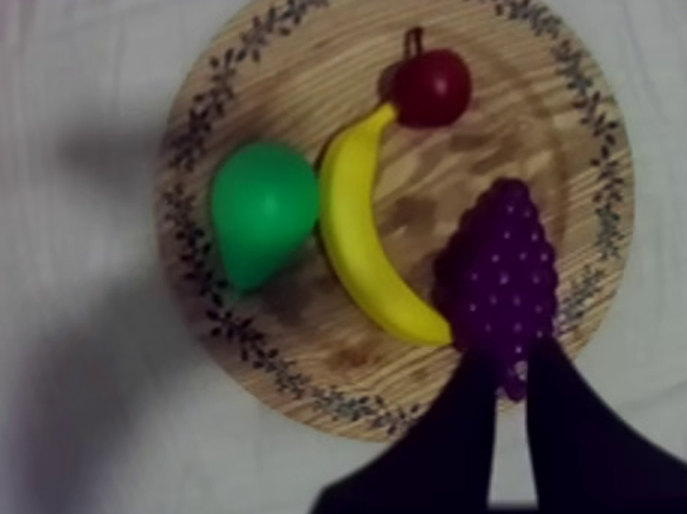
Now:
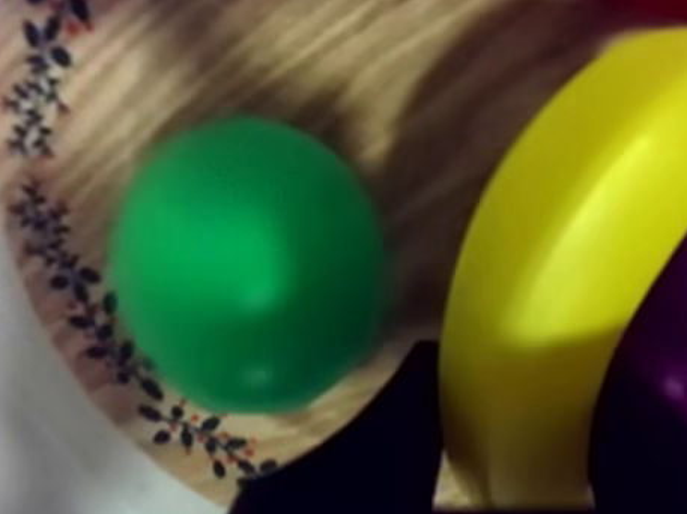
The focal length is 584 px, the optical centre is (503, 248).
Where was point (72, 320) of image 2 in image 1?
[182, 257]
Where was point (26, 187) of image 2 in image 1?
[174, 184]
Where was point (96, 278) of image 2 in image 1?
[202, 234]
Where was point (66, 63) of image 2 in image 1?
[208, 130]
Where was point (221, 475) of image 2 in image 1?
[245, 359]
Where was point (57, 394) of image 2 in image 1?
[149, 314]
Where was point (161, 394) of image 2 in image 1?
[222, 303]
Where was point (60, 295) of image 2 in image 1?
[179, 242]
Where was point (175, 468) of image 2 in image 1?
[218, 353]
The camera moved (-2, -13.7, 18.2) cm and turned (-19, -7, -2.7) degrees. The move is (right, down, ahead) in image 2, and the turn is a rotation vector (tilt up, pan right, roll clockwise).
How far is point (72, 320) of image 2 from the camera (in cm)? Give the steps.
Match in image 1: (182, 257)
Lens distortion: too large to triangulate
Depth by eye ≈ 14.8 cm
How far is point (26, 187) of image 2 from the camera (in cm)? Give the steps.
Match in image 1: (174, 184)
Lens distortion: too large to triangulate
Depth by eye ≈ 12.9 cm
